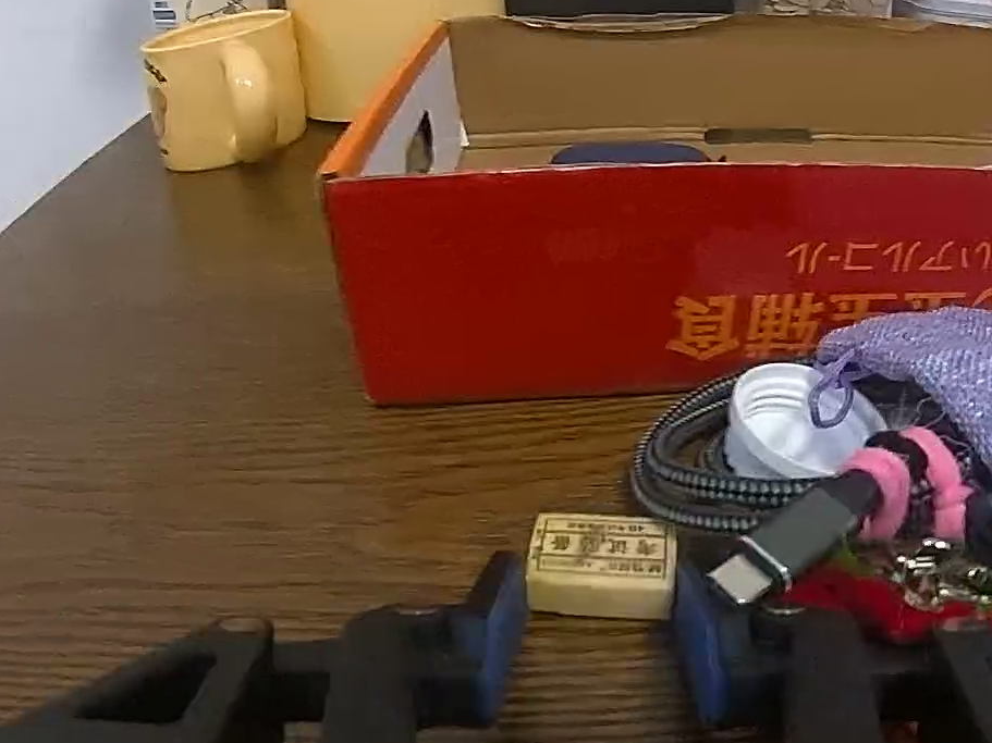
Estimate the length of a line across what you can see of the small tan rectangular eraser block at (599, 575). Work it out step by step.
Actual size ≈ 2.1 cm
Opposite edges: (597, 616), (604, 516)
Apparent size = √((604 − 597)² + (616 − 516)²) = 100 px
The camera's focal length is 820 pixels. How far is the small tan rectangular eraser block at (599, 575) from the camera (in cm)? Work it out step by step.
Distance = focal length × actual size / apparent size = 820 × 2.1 / 100 = 17.2 cm
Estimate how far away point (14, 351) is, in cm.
27.0
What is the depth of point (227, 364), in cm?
25.6
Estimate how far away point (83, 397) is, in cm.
24.3
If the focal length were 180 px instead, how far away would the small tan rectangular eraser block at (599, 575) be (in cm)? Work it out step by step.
Distance = focal length × actual size / apparent size = 180 × 2.1 / 100 = 3.8 cm
